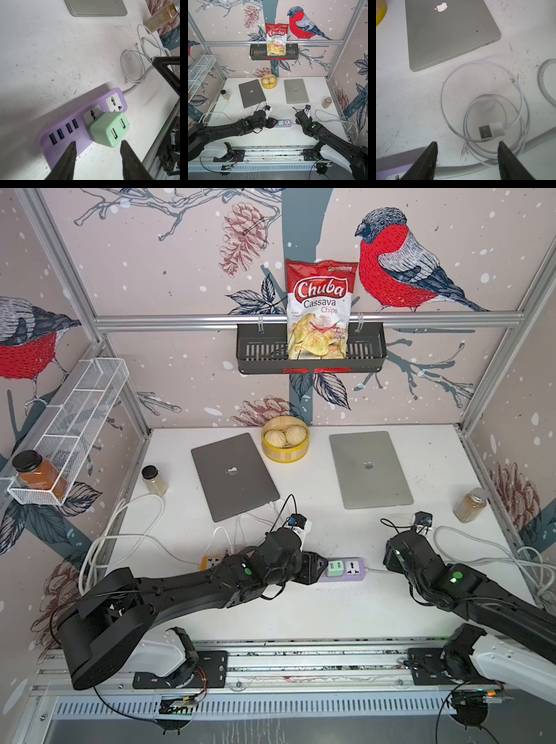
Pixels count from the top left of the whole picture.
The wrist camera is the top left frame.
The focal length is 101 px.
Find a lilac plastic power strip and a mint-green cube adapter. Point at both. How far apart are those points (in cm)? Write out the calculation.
Lilac plastic power strip: at (80, 119), depth: about 14.5 cm
Mint-green cube adapter: at (103, 127), depth: about 11.9 cm
Offset in the image plane: about 3.2 cm
Depth offset = 14.5 - 11.9 = 2.6 cm
Straight-line distance = sqrt(offset in the image plane^2 + depth offset^2) = sqrt(3.2^2 + 2.6^2) = 4.1 cm
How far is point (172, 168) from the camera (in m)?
0.28
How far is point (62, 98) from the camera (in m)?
0.17
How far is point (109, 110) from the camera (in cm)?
17.8
